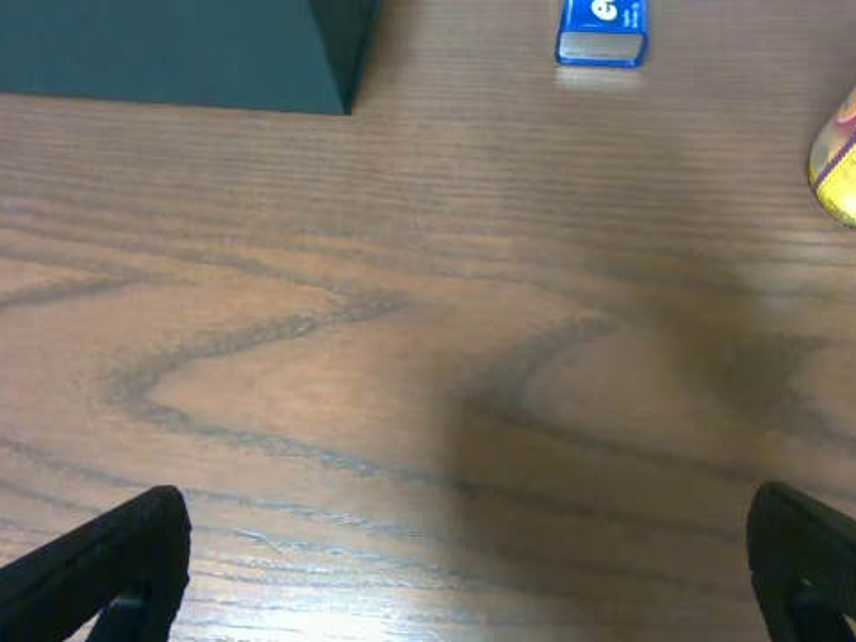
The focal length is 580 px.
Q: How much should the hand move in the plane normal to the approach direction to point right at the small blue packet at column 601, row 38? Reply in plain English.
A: To center the small blue packet at column 601, row 38 on the tool axis, the gripper moves 60mm to the right and 78mm up.
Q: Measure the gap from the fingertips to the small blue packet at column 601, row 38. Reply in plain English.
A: The gap from the gripper tips to the small blue packet at column 601, row 38 is around 229mm.
